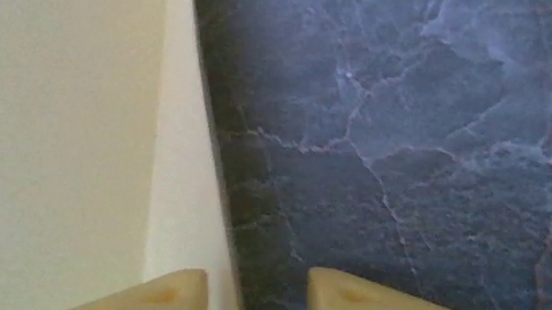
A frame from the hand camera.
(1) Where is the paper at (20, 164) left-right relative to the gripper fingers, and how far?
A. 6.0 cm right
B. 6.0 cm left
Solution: B
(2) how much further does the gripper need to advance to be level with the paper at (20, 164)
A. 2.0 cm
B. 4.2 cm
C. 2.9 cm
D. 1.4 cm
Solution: B
